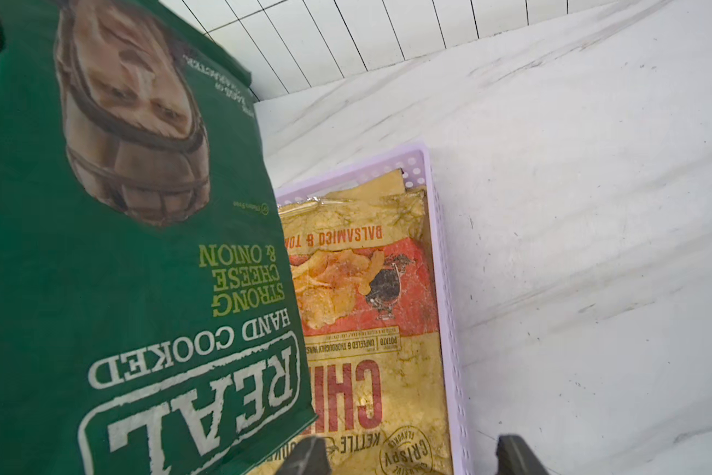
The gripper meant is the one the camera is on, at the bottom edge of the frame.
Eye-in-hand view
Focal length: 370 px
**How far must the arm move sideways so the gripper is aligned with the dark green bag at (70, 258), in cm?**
12.1 centimetres to the left.

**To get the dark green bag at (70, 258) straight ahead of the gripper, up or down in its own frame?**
Up.

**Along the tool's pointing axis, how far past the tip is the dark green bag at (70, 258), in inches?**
Approx. 2.0 inches.

